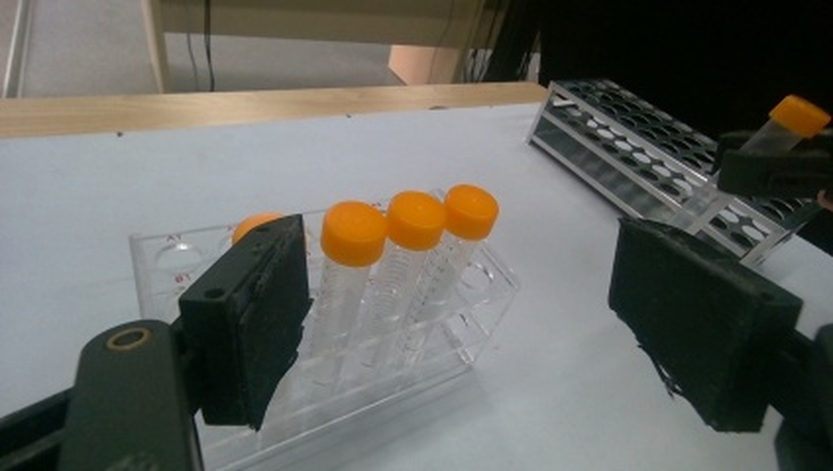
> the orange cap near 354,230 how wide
about 20mm
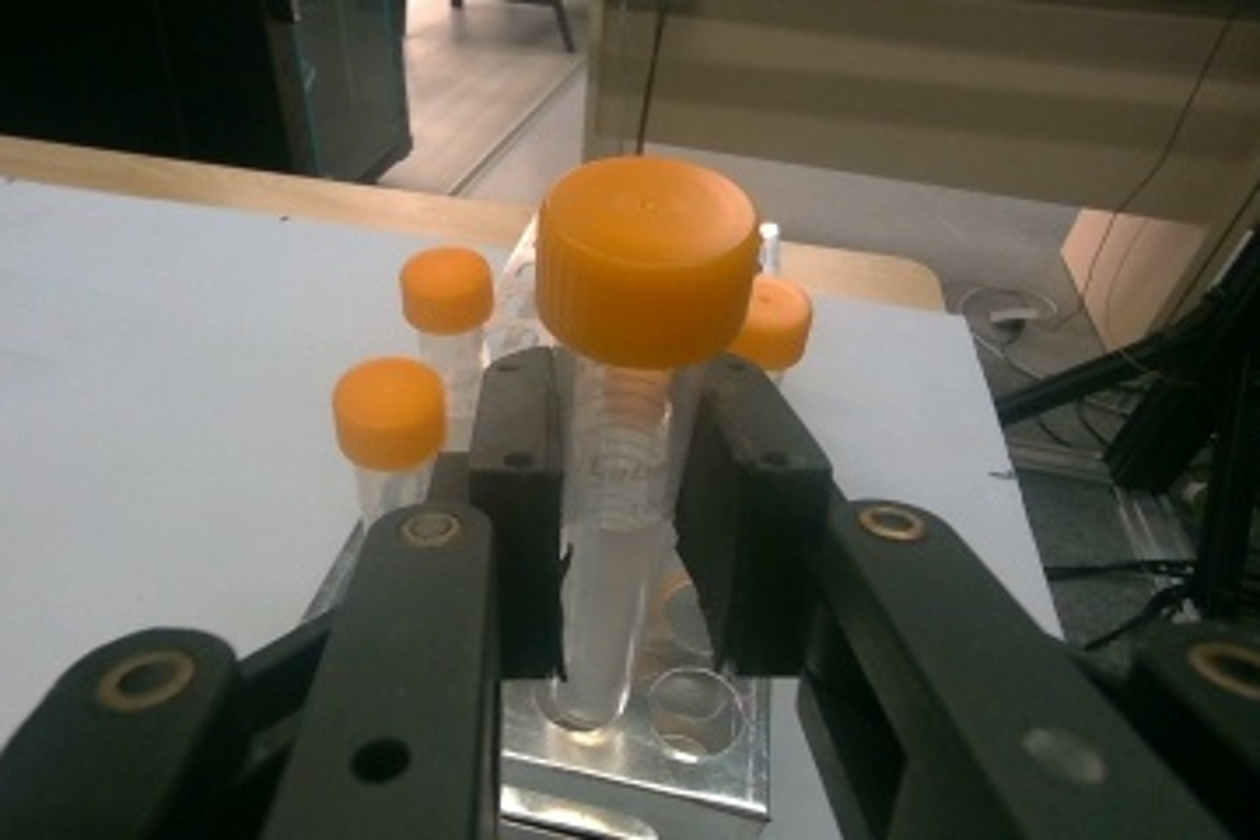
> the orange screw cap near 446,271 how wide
about 20mm
